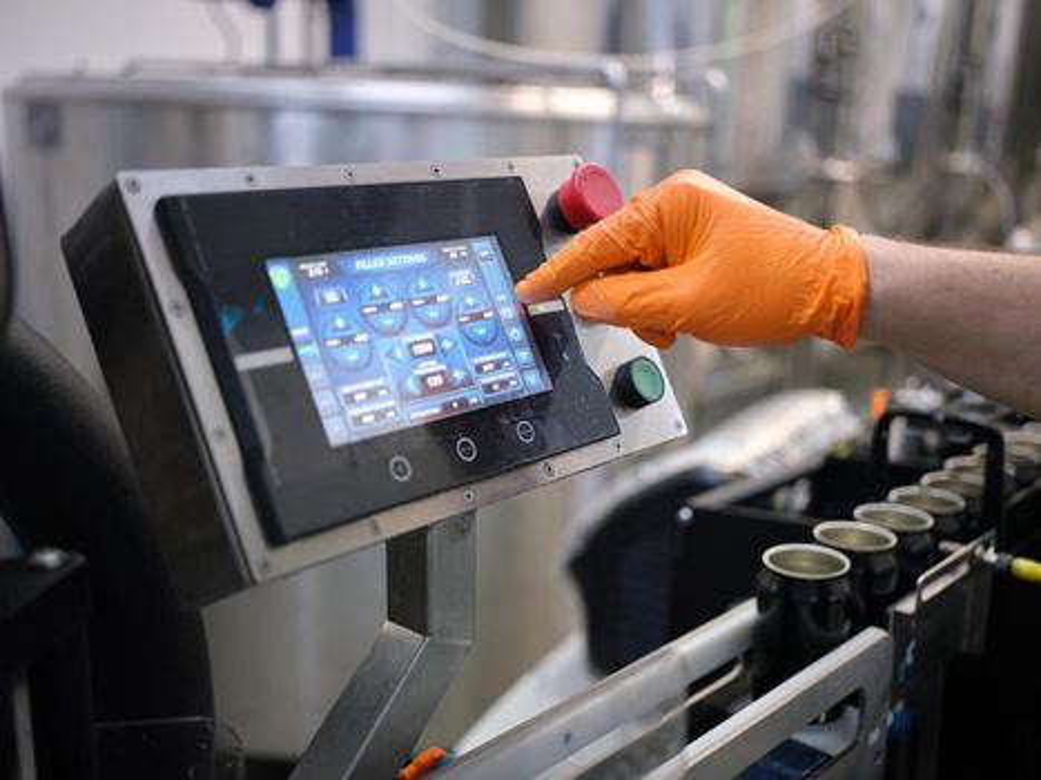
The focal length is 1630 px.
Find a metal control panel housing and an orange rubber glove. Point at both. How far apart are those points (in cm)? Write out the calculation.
Metal control panel housing: at (328, 353), depth ≈ 84.5 cm
Orange rubber glove: at (709, 270), depth ≈ 100.0 cm
Difference in the image plane ≈ 22.2 cm
Depth difference = 100.0 − 84.5 = 15.5 cm
Total distance = √(difference in the image plane² + depth difference²) = √(22.2² + 15.5²) = 27.1 cm
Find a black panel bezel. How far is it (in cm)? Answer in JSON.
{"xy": [281, 391], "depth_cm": 82.1}
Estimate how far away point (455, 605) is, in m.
0.938
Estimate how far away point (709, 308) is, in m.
1.002
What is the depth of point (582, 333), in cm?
99.2
